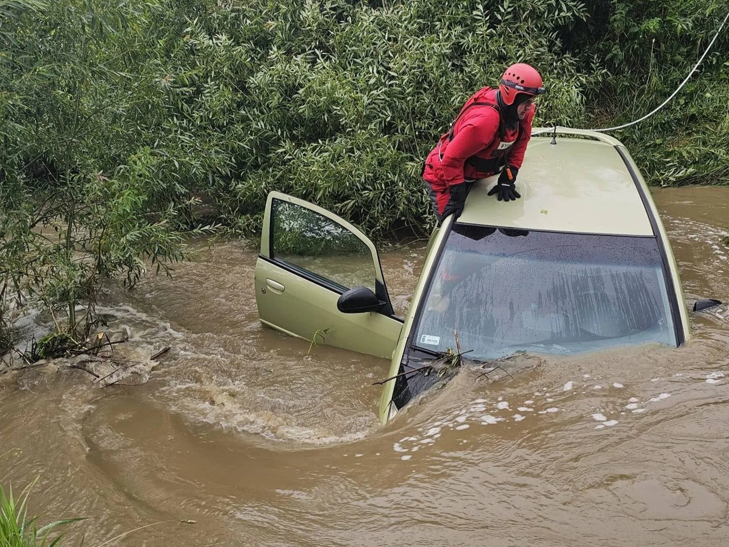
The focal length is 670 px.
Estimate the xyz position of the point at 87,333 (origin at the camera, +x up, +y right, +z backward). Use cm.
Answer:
(-48, -221, -530)

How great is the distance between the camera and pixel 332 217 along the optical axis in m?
4.37

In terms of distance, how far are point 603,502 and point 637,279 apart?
153 cm

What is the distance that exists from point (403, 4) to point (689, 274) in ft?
15.0

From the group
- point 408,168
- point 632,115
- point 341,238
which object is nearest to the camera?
point 341,238

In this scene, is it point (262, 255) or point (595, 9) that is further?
point (595, 9)

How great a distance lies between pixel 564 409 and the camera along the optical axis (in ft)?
9.20

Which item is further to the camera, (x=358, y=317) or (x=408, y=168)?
(x=408, y=168)

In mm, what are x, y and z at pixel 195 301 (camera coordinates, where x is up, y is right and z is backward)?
(-268, -1606, -6333)

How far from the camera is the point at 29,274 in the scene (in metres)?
5.04

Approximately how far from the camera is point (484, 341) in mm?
3332

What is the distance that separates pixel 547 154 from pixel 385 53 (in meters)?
3.37

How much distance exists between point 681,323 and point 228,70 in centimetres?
606

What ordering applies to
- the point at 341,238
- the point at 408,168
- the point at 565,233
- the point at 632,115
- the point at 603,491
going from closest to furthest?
the point at 603,491 → the point at 565,233 → the point at 341,238 → the point at 408,168 → the point at 632,115

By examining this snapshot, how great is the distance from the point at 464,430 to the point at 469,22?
606 cm

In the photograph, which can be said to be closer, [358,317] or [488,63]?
[358,317]

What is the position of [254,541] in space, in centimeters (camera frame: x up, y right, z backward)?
(-93, -38, -232)

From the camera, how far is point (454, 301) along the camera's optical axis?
11.5 feet

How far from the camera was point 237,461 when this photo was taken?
319 centimetres

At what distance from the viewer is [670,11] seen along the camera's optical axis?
8965 millimetres

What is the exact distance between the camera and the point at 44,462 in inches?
133

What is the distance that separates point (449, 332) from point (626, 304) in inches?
35.0

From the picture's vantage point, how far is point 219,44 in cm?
780
